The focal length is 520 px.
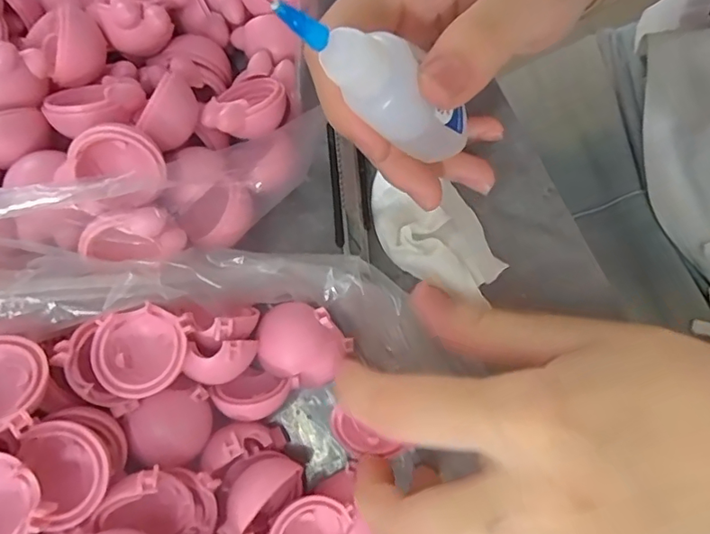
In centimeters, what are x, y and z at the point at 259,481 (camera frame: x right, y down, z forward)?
(-3.1, 7.0, 17.2)

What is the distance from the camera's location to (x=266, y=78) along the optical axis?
0.692 ft

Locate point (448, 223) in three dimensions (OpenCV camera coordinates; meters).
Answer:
(0.038, -0.018, 0.216)

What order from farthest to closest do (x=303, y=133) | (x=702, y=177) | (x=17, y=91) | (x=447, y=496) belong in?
1. (x=702, y=177)
2. (x=303, y=133)
3. (x=17, y=91)
4. (x=447, y=496)

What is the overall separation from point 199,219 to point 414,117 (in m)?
0.08

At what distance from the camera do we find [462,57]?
155 millimetres

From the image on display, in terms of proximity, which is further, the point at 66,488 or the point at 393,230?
the point at 393,230

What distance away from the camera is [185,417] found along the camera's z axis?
17.6cm

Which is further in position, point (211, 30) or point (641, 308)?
point (641, 308)

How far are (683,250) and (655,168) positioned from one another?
5.9 centimetres

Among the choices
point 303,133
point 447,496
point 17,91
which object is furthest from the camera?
point 303,133

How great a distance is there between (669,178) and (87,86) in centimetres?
34.6

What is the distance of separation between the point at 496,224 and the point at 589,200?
7.77 inches

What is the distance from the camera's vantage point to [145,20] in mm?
195

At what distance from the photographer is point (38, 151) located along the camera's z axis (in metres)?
0.18

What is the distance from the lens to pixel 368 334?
0.678ft

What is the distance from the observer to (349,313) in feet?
0.69

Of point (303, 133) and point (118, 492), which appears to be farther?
point (303, 133)

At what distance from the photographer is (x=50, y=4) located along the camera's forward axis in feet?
0.76

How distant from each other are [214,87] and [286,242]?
70 mm

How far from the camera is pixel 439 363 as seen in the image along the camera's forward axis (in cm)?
18.9

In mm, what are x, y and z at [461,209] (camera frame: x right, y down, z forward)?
(45, -24, 219)

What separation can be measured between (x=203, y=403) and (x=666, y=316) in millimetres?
320
